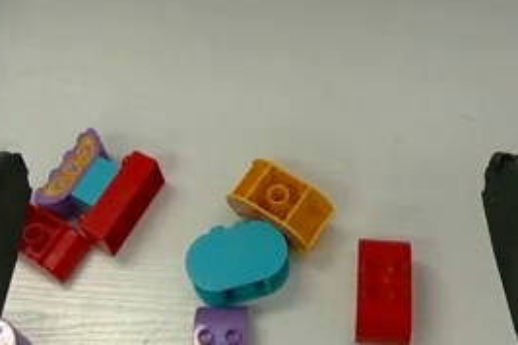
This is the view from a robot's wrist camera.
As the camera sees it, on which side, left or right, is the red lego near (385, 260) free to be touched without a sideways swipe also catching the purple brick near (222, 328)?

right

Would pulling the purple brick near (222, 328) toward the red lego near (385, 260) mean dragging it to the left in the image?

no

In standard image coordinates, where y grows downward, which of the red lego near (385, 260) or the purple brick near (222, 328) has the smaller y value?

the red lego

